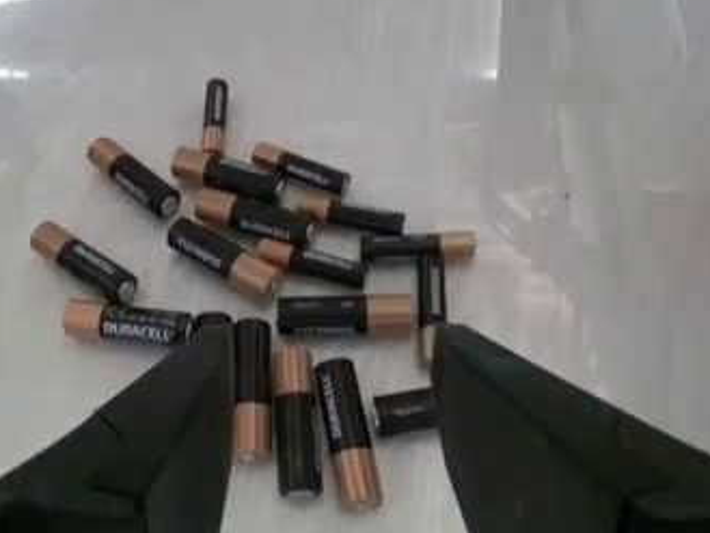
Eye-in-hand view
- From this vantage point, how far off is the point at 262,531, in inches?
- 8.7 in
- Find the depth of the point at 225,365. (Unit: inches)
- 3.6 in
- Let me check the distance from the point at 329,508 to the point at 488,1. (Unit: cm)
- 25.6 cm
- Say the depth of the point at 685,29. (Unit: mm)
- 339 mm
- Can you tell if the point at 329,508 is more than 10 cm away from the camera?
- yes
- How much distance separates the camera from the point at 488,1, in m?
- 0.354 m
